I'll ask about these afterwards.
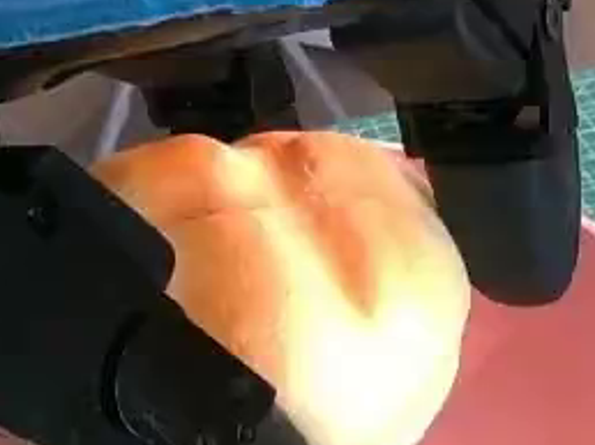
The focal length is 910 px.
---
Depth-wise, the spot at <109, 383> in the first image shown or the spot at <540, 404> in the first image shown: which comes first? the spot at <109, 383> in the first image shown
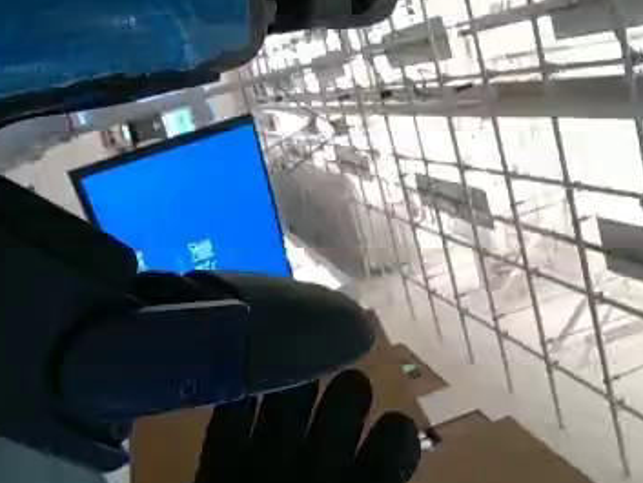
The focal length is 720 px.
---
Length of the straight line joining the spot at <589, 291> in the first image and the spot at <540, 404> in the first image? 3.5 cm
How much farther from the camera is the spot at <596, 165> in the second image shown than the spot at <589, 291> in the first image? 346.5 cm
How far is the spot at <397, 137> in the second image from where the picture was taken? 556.9 cm
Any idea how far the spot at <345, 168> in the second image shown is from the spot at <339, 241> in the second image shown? 67.7 cm
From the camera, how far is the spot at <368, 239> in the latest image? 634.1 cm
